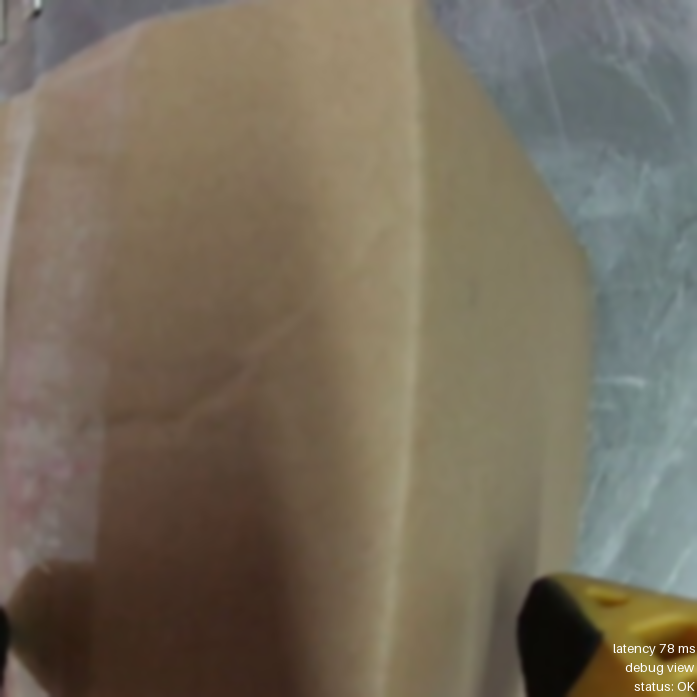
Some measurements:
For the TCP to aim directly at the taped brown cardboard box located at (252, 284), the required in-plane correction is 0 inches left and 2 inches up.
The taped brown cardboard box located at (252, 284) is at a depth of 3 inches.
